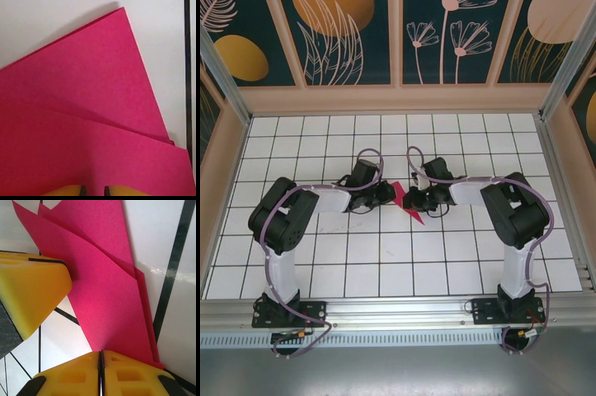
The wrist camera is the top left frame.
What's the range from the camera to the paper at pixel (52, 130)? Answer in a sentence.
I'd estimate 8.8 centimetres.
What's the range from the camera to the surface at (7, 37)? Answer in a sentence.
I'd estimate 8.1 centimetres.
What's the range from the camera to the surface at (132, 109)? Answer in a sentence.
I'd estimate 10.9 centimetres.
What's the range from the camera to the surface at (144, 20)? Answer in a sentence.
I'd estimate 11.2 centimetres.
